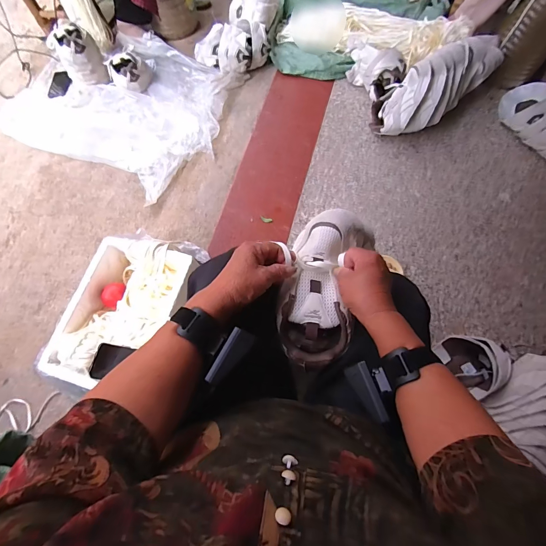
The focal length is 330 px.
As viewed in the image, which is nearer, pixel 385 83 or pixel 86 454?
pixel 86 454

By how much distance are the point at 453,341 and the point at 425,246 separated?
286 mm

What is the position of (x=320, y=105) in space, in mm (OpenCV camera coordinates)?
(167, -585, 1154)

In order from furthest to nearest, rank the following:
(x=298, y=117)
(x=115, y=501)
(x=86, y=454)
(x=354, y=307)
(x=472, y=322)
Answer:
1. (x=298, y=117)
2. (x=472, y=322)
3. (x=354, y=307)
4. (x=86, y=454)
5. (x=115, y=501)

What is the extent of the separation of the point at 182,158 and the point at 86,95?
1.443 feet

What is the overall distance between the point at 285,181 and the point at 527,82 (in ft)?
3.23

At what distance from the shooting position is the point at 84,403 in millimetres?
302

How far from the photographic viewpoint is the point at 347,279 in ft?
1.35

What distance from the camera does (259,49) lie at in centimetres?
113.3

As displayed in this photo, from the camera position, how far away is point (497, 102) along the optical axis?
46.00 inches

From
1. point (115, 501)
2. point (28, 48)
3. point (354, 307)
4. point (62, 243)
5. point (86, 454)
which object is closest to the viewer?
point (115, 501)

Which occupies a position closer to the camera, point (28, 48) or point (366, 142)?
point (366, 142)

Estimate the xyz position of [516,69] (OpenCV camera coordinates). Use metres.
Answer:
(0.839, -0.701, 1.134)

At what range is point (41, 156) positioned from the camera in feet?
3.68

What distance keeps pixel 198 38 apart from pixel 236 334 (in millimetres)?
1387

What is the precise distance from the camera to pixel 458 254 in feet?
3.17

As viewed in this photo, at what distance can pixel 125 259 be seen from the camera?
33.89 inches

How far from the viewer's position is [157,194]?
1.04 meters

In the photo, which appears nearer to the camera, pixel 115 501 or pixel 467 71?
pixel 115 501

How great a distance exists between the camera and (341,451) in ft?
1.12

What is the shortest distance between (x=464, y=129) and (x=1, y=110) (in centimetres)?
163.9

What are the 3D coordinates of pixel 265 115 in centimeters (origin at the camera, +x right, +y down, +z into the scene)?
(-2.5, -52.2, 109.6)

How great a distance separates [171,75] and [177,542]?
137.8 cm
